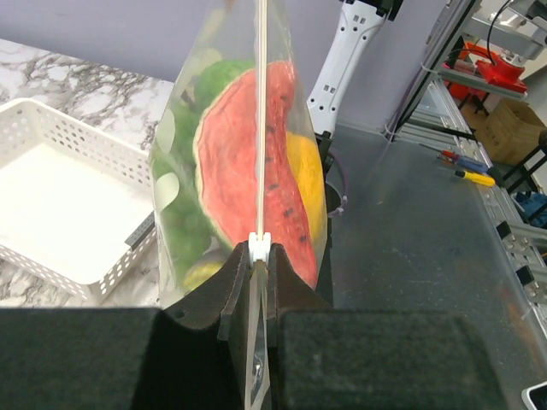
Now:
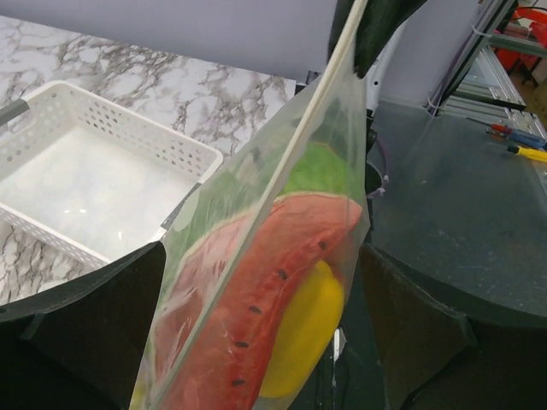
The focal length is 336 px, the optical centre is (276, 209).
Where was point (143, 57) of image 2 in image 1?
[113, 77]
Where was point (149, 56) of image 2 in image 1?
[120, 77]
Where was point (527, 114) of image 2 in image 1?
[473, 141]
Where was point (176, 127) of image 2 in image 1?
[144, 147]
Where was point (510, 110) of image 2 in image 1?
[458, 138]
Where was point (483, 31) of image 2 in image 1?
[430, 67]
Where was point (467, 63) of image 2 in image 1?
[418, 95]
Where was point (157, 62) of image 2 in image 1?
[127, 83]
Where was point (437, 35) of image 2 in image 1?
[391, 69]
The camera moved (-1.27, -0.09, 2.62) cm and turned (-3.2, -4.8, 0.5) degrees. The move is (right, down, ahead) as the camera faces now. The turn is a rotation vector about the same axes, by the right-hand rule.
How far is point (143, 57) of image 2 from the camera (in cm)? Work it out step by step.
Match in image 1: (113, 77)
Lens distortion: small
With the camera's turn undone = (113, 77) rotated by (3.2, 4.8, -0.5) degrees = (142, 61)
Disparity in y = 61 − 57 = 4 px, too small to triangulate
Estimated depth ≈ 71.3 cm
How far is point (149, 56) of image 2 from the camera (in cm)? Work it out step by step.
Match in image 1: (120, 77)
Lens distortion: small
With the camera's turn undone = (120, 77) rotated by (3.2, 4.8, -0.5) degrees = (149, 61)
Disparity in y = 61 − 56 = 5 px, too small to triangulate
Estimated depth ≈ 71.9 cm
